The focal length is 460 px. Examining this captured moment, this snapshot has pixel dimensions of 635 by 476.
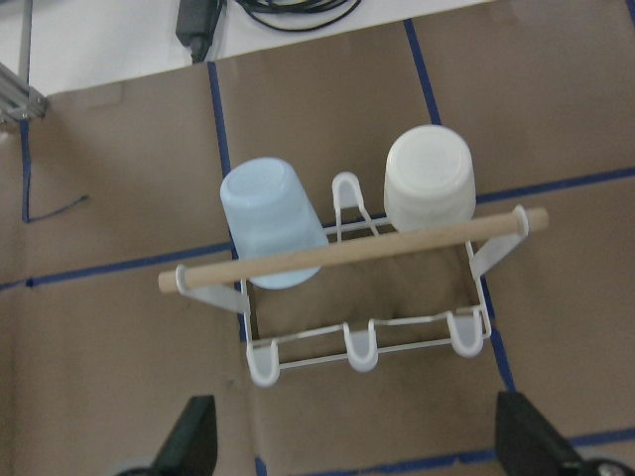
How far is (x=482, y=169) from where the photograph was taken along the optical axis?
0.479 metres

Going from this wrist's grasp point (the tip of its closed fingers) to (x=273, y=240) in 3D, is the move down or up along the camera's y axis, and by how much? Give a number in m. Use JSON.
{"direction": "up", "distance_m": 0.056}

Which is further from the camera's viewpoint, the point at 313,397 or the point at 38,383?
the point at 38,383

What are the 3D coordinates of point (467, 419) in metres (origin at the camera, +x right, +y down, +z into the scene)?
(0.135, 0.166, 0.420)

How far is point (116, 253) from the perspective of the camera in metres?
0.505

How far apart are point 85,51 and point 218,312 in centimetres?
47.2

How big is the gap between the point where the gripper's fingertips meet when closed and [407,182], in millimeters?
203

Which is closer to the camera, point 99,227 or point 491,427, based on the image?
point 491,427

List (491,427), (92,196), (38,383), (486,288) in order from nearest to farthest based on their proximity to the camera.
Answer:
(491,427)
(486,288)
(38,383)
(92,196)

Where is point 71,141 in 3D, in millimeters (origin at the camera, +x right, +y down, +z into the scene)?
(-295, -116, 549)

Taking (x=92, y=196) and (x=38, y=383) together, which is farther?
(x=92, y=196)

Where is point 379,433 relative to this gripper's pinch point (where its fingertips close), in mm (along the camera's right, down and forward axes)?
(44, 123, 266)

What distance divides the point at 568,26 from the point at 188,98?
0.439 meters

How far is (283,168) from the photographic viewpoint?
1.132 ft

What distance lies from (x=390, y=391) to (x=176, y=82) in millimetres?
425

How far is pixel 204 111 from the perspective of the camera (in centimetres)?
53.8

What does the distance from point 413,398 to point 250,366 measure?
0.154 meters

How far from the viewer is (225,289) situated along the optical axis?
385mm

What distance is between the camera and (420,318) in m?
0.445

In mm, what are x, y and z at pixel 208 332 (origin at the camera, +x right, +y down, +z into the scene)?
(-113, 96, 470)

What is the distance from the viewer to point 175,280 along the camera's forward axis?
0.299 meters

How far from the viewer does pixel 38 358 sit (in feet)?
1.590

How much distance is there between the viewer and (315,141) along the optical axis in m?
0.511

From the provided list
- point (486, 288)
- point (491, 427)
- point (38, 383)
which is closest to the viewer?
point (491, 427)

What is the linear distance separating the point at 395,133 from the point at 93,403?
0.420m

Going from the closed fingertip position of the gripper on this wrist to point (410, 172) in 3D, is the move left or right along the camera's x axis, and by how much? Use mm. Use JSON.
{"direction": "right", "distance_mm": 53}

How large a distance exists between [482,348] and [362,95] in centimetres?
29.6
